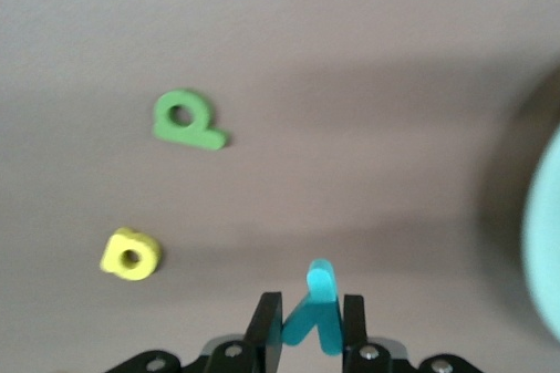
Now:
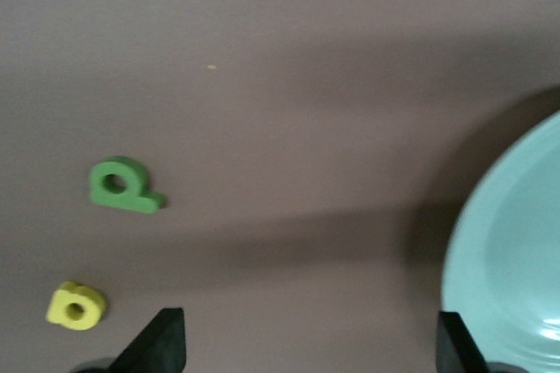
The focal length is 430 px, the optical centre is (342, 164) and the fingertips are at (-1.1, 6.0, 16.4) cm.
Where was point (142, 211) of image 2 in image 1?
[207, 147]
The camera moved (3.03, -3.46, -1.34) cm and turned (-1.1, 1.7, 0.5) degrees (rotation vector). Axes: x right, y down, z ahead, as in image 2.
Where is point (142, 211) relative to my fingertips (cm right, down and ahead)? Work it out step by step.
Same point in image 1: (207, 147)
Lens distortion: small
Corrected for the turn = (207, 147) rotated by (1.1, -1.7, -0.5) degrees = (193, 140)
Disparity in y = 140 − 211 = -71 px
Pixels from centre = 140 − 164 = -24 px
Depth = (focal length × move down − pixels from centre × move ahead) ÷ disparity = (430 × (-3.46) − (-24) × (-1.34)) ÷ (-71) = (-1487.8 − 32.16) ÷ (-71) = -1519.96 ÷ (-71) = 21.4 cm
Right of the camera = (x − centre x) × depth ÷ focal length = (142 − 342) × 21.4 ÷ 430 = -10.0 cm
Down from the camera = (y − centre y) × depth ÷ focal length = (211 − 164) × 21.4 ÷ 430 = 2.3 cm
From the fingertips = (right, down, depth) − fingertips = (-10.0, 2.3, 21.4) − (-1.1, 6.0, 16.4) = (-8.9, -3.7, 5.0) cm
Is that point where the fingertips would close? no
